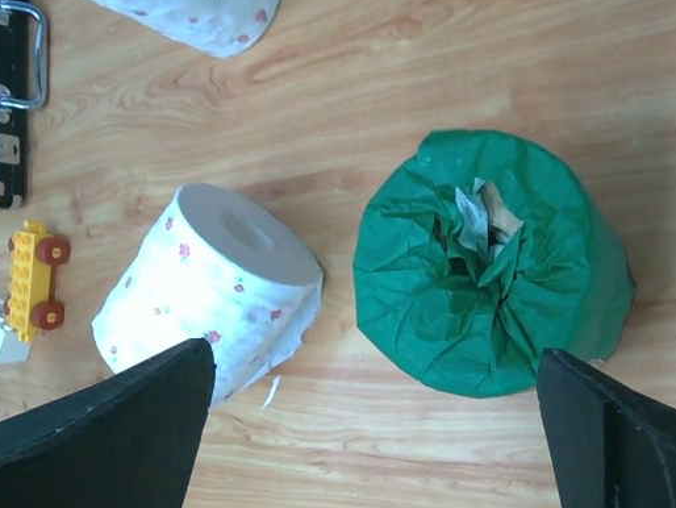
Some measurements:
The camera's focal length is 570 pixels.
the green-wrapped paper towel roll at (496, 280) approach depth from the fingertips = 7.0 cm
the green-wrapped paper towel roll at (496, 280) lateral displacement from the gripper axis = Right: 4.8 cm
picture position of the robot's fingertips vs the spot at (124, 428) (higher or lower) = Higher
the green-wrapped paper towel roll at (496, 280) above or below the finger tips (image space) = Above
